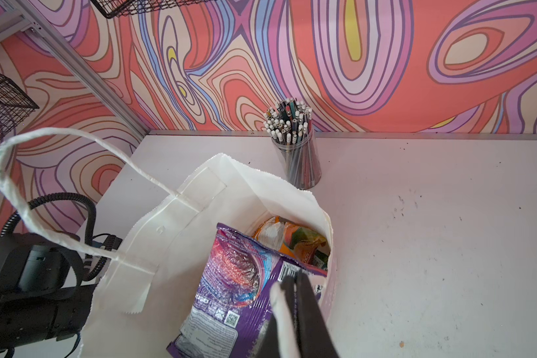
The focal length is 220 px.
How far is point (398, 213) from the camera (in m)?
0.436
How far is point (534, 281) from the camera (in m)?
0.335
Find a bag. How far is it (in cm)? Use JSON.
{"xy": [147, 286], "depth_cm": 22.7}
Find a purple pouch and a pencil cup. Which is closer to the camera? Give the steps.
Purple pouch: at (224, 327), depth ~ 20.7 cm
Pencil cup: at (299, 155), depth ~ 43.5 cm
Comparison: 20.7 < 43.5
Closer to the camera: purple pouch
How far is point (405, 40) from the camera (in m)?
0.413
